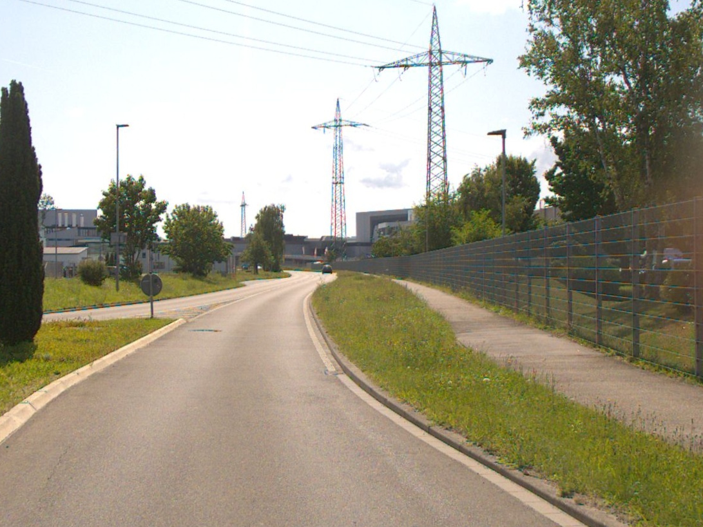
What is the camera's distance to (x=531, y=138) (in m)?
27.6

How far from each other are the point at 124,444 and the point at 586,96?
61.5ft

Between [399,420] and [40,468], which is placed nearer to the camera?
[40,468]

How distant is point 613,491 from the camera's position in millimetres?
6719

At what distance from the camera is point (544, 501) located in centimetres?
686

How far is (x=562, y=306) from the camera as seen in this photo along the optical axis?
21.1m

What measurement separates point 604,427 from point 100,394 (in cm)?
629

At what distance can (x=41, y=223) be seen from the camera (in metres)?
16.9

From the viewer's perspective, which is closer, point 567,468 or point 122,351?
point 567,468

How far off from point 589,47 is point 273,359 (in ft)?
37.6

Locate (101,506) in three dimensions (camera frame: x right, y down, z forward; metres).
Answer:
(-1.60, 1.49, 6.60)

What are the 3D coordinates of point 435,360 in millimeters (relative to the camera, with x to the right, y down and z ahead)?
(1117, 1234, 13939)

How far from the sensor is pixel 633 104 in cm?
2417

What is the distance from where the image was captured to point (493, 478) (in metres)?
7.66

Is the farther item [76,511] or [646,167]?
[646,167]

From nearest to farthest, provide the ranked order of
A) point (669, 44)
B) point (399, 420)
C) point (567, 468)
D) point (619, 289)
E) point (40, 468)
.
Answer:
point (567, 468)
point (40, 468)
point (399, 420)
point (619, 289)
point (669, 44)

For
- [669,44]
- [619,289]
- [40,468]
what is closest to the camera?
[40,468]

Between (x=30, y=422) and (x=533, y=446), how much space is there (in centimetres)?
505

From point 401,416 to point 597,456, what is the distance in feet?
11.5

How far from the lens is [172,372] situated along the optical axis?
595 inches

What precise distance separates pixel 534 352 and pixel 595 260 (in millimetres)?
2159

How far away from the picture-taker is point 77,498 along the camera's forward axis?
22.6 ft

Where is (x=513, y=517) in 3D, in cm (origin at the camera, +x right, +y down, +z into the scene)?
(100, 150, 652)
